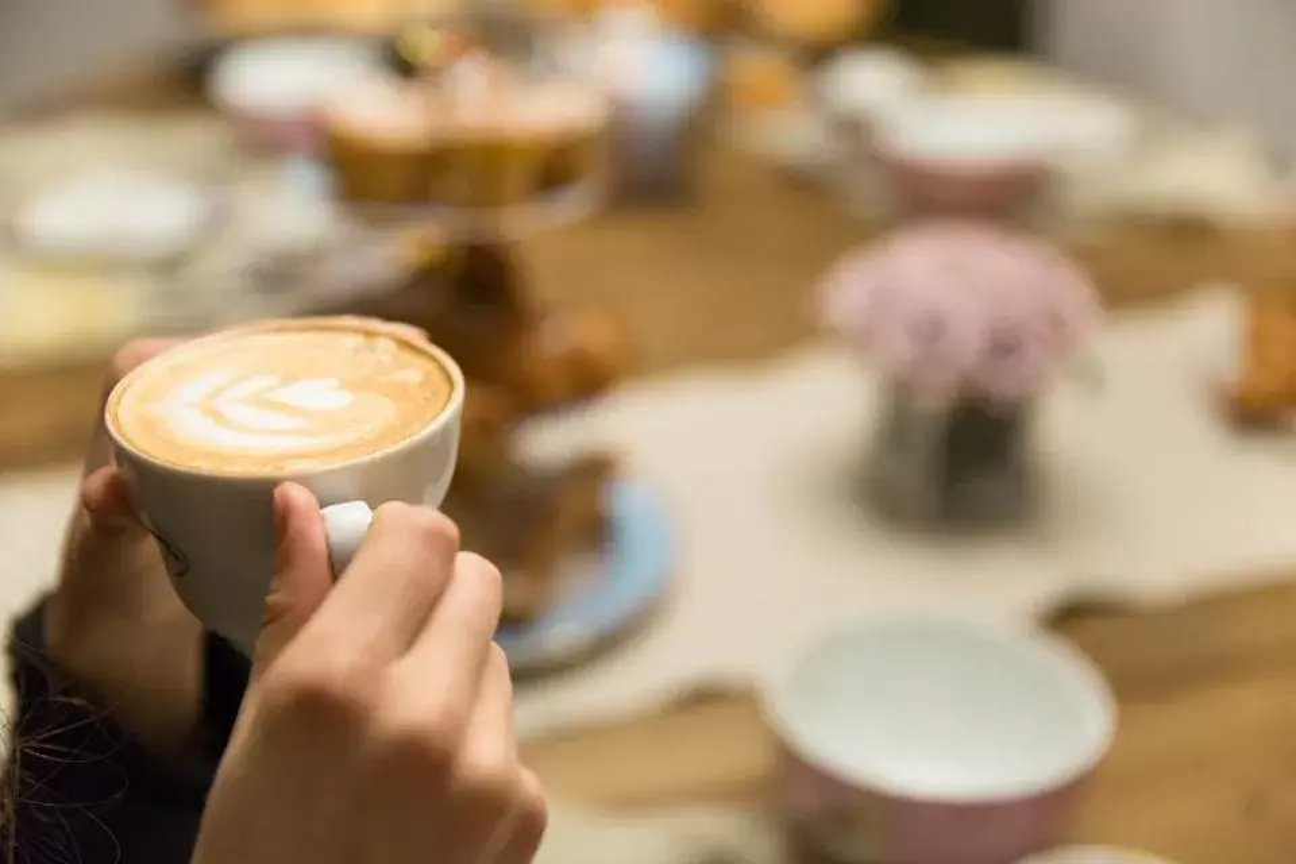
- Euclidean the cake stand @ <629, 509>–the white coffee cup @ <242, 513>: 41.8 centimetres.
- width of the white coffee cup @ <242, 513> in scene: 10.0 centimetres.
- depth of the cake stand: 111.7 centimetres.
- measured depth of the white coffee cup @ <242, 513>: 71.7 centimetres.
